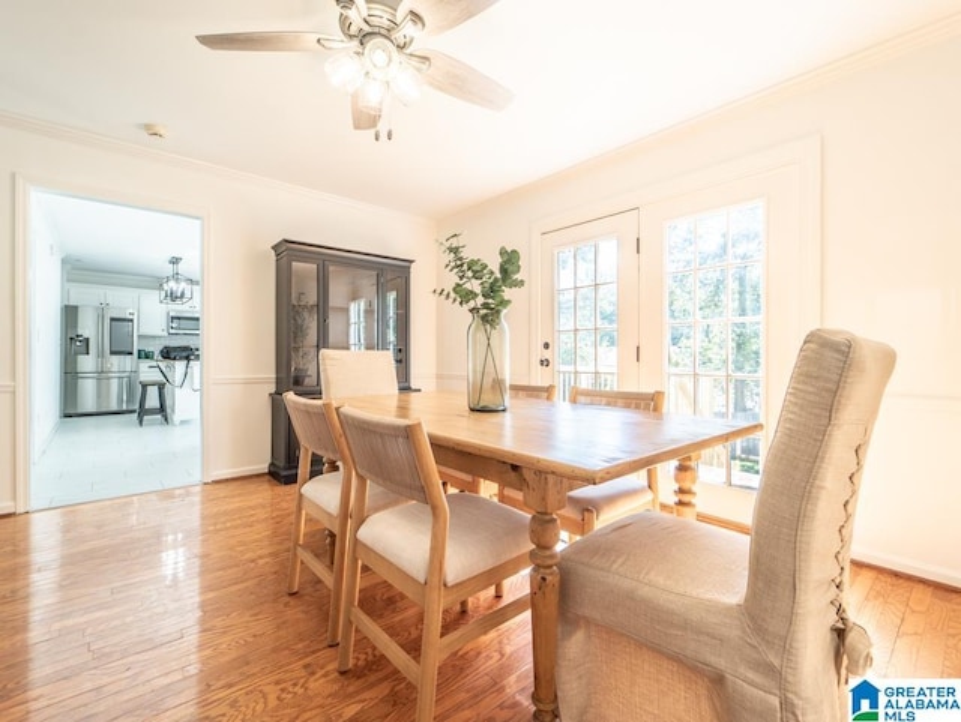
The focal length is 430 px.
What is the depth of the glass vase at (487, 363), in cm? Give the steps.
Opposite edges: (480, 316), (480, 412)
Actual span ≈ 37.5 cm
Span in the image = 412 - 316 = 96 px
Distance = focal length * actual span / span in the image = 430 * 37.5 / 96 = 168.0 cm
